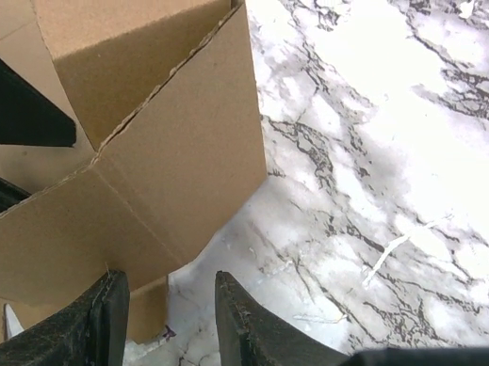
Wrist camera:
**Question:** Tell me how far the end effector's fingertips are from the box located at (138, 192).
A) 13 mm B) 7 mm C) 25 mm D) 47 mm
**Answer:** D)

